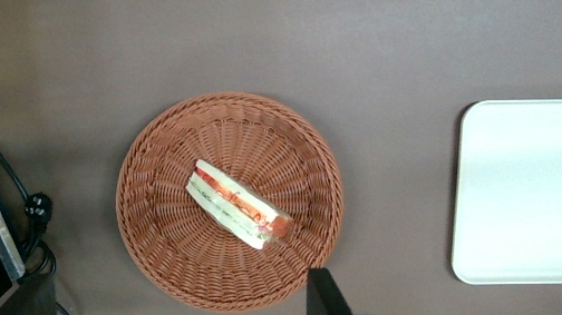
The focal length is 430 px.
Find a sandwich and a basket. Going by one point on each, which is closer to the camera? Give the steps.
Sandwich: at (236, 204), depth ≈ 53.5 cm
Basket: at (161, 239), depth ≈ 60.3 cm
Depths: 53.5 < 60.3
Closer: sandwich
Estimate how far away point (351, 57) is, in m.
0.580
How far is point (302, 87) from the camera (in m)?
0.587
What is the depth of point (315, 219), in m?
0.591
